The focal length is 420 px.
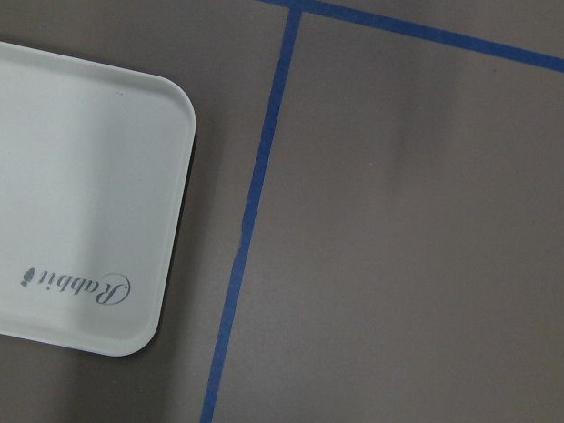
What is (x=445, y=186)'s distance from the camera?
0.344 metres

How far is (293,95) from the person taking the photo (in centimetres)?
33.4

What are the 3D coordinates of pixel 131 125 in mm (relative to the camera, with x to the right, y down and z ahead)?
(-119, -68, 332)

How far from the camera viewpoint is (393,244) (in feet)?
1.143

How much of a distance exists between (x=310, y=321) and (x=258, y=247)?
77 millimetres

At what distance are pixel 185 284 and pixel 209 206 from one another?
0.068 m

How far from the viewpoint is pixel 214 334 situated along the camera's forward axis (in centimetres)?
35.3

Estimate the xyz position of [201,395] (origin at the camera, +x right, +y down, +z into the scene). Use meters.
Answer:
(-0.069, 0.157, 0.358)

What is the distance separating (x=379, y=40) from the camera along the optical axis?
33.1cm

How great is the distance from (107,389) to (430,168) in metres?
0.328

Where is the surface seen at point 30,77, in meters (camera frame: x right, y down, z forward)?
(-0.197, -0.105, 0.327)

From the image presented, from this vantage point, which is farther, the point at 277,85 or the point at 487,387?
the point at 487,387

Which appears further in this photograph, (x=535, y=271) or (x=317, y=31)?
(x=535, y=271)

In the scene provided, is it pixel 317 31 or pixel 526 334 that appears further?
pixel 526 334

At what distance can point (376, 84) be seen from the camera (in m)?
0.334

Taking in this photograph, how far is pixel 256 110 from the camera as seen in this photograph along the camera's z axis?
1.099 ft

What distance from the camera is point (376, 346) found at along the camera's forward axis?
1.172 feet

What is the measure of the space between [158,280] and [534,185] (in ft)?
1.046

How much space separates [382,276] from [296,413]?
140 millimetres

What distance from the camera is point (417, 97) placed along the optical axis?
336mm

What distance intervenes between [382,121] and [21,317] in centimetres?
33.7
